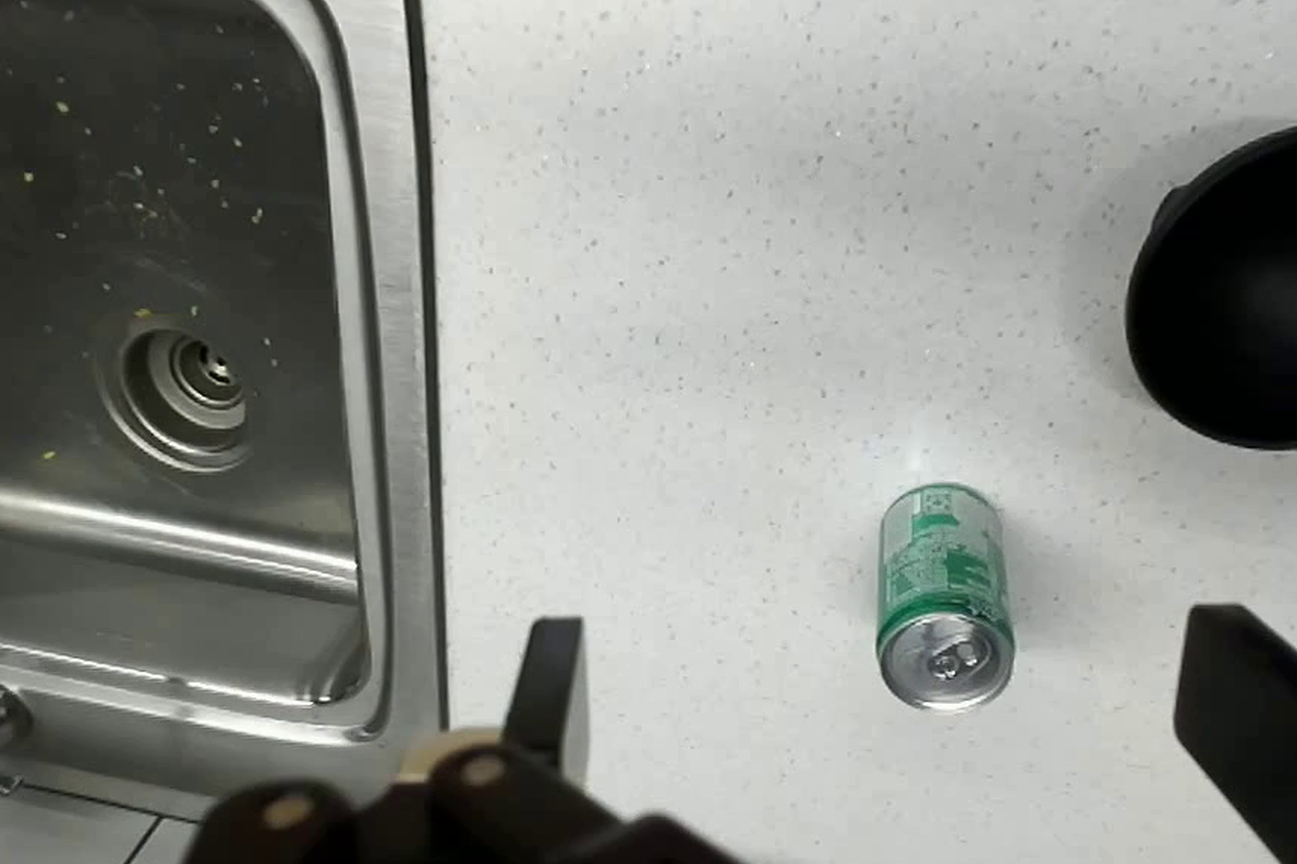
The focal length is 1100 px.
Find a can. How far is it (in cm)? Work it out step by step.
Position in the image: (945, 639)
Edge pixels: (878, 596), (1005, 596)
Apparent size = 1005 - 878 = 127 px
Physical size ~ 5.2 cm
Distance = focal length * physical size / apparent size = 1100 * 5.2 / 127 = 45.0 cm
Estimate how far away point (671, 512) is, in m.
0.563
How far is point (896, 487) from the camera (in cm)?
53.4
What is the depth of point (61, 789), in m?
0.775
